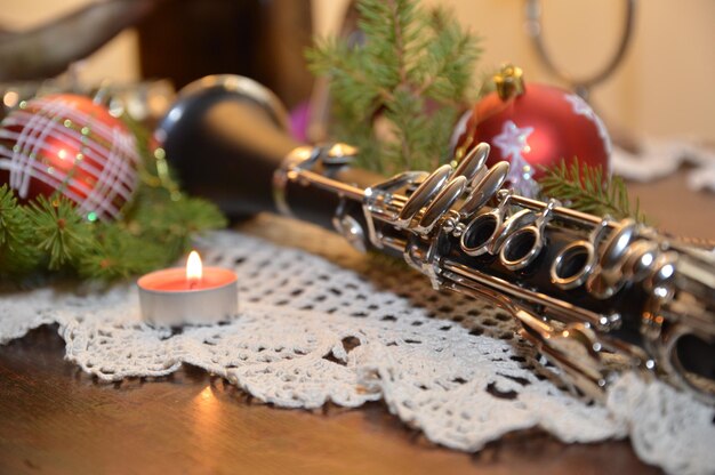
How much distance separates the camera from the lit tealight candle? A rough figure will do. Reply in plain English.
From the viewpoint of this photo, the lit tealight candle is 56 cm away.
What's the camera depth reading for the red christmas ornament at (532,129)? A rough figure will do. Reply in plain English.
Judging by eye, the red christmas ornament at (532,129) is 57 cm from the camera.
Distance of the evergreen sprig at (589,190) from the lens? A rough figure will do. Reply in plain English.
Looking through the camera, the evergreen sprig at (589,190) is about 54 cm away.
What's farther from the viewpoint: the spot at (256,378) or the spot at (131,1)? Reply in plain English.
From the camera's viewpoint, the farther of the spot at (256,378) and the spot at (131,1) is the spot at (131,1).
So how far away from us is the spot at (216,316) in this picture? A rough figure will do. Reply in plain English.
The spot at (216,316) has a depth from the camera of 56 cm.
